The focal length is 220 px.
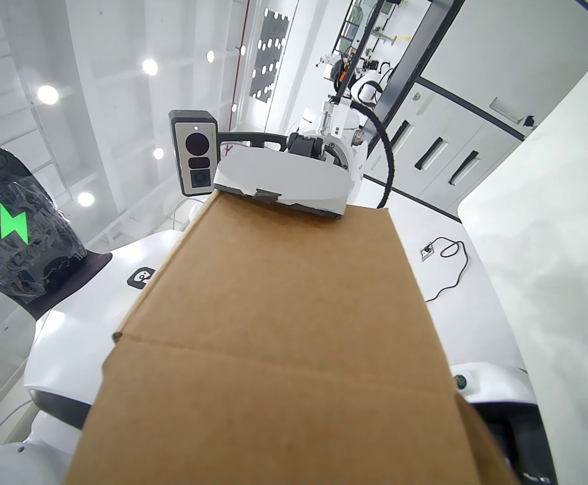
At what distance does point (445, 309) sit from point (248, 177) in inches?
60.77

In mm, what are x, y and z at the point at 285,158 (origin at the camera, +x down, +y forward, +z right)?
(-37, 104, 0)

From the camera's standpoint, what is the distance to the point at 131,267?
286mm

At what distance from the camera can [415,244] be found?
174.7 centimetres

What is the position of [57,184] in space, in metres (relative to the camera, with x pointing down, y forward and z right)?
(-0.867, 3.376, -3.663)

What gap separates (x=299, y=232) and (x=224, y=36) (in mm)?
6774

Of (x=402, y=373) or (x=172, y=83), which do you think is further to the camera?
(x=172, y=83)

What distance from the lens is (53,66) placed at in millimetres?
2604

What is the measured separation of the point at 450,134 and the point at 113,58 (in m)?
4.67

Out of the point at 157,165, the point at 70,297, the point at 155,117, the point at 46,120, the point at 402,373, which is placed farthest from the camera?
the point at 157,165

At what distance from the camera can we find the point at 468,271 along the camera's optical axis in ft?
3.84

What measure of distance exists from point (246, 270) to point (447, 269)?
164.4cm

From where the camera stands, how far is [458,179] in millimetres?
836

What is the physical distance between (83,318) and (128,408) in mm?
296

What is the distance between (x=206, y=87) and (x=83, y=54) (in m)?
2.63

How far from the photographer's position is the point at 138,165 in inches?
170.56

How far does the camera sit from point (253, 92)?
20.680 feet

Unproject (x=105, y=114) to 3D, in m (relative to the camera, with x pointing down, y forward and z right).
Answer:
(-2.014, 3.414, -2.908)

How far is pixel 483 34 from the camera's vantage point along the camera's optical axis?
1.766 ft

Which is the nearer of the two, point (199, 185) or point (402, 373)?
point (402, 373)

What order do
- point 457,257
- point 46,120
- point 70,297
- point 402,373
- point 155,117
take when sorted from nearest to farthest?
point 402,373
point 70,297
point 457,257
point 46,120
point 155,117

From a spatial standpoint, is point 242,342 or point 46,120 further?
point 46,120

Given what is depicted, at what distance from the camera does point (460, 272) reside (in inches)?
48.35
